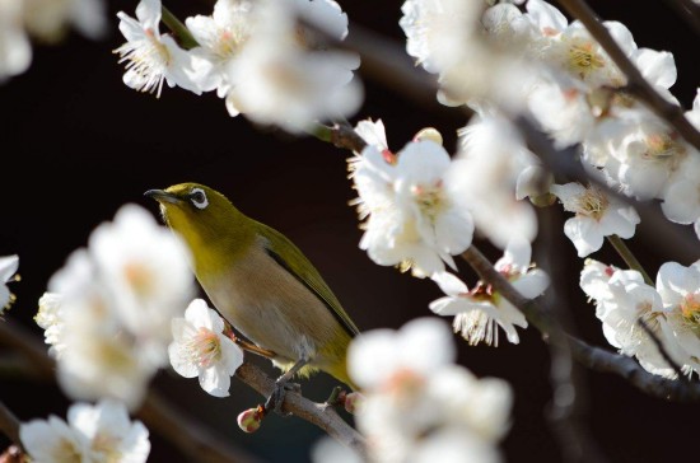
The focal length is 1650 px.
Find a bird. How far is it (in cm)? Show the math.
Pixel: (261, 286)
Endpoints: (172, 187), (353, 388)
Size in the image = √((353 - 172)² + (388 - 187)²) = 270 px
True size ≈ 8.5 cm
Depth = focal length · true size / size in the image = 1650 · 8.5 / 270 = 51.9 cm
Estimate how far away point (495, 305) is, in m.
0.314
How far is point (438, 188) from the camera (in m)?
0.287
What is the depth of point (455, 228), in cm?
28.5
